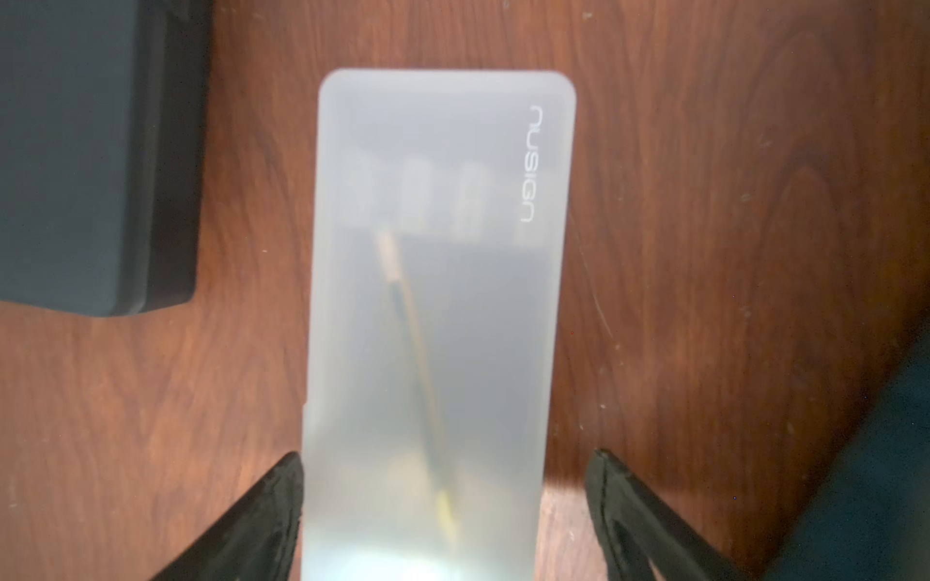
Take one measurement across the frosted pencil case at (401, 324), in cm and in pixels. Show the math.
Actual span ~ 8.4 cm
Edge pixels: (310, 320), (555, 332)
Span in pixels = sqrt((555 - 310)**2 + (332 - 320)**2) = 245 px
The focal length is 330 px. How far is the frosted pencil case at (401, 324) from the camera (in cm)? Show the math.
Distance = focal length * actual span / span in pixels = 330 * 8.4 / 245 = 11.3 cm
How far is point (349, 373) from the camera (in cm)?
11.3
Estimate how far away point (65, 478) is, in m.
0.14
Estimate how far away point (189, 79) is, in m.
0.11
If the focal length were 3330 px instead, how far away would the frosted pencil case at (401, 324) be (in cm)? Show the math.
Distance = focal length * actual span / span in pixels = 3330 * 8.4 / 245 = 114.2 cm
